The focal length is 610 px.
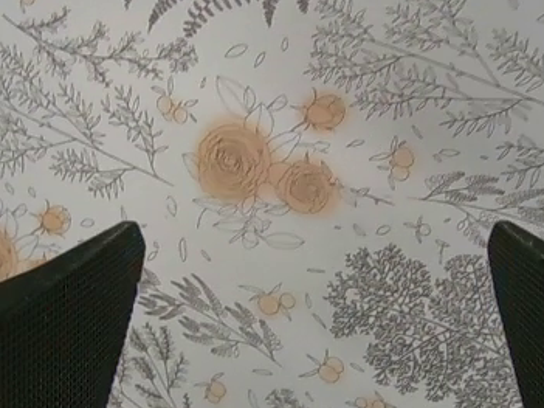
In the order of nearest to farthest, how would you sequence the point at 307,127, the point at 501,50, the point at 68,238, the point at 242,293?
the point at 501,50, the point at 307,127, the point at 242,293, the point at 68,238

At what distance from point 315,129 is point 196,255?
9.7cm

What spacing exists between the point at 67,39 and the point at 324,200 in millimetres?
168

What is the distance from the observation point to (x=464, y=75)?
0.900 ft

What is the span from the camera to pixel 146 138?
334 millimetres

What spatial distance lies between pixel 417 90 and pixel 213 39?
108 millimetres

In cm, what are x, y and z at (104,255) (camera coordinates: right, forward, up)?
(-3.3, 12.7, -1.0)

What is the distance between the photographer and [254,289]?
330 mm

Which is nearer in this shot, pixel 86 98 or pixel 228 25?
pixel 228 25

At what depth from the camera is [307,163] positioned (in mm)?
307

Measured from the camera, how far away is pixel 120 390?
1.217ft

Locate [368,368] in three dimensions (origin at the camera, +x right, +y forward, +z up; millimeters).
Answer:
(50, 318, -84)

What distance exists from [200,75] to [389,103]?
0.100m

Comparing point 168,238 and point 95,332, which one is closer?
point 95,332

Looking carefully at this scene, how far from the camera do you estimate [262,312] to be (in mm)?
331

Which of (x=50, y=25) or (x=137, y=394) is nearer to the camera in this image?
(x=50, y=25)

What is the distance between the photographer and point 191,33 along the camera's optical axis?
0.314 metres

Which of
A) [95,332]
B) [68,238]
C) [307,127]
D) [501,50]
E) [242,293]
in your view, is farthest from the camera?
[68,238]

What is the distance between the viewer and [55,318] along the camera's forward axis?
105 mm

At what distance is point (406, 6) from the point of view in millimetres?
277

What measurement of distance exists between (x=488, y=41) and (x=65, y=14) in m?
0.225

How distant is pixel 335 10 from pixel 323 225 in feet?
0.352

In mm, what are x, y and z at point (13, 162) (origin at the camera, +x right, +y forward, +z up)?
(-150, 365, 25)
